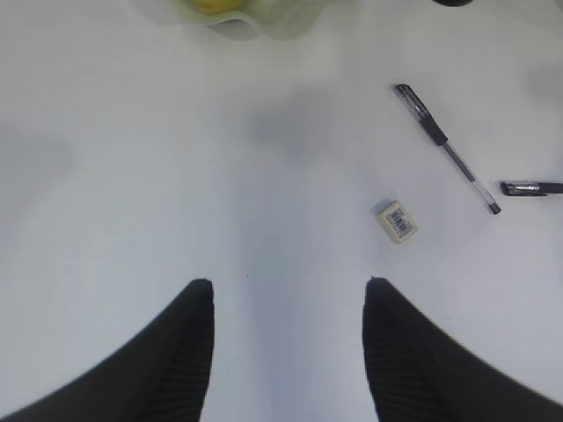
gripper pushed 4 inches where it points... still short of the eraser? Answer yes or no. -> Yes.
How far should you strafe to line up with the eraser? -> With respect to the gripper tips, the lateral displacement of the eraser is 3.7 inches right.
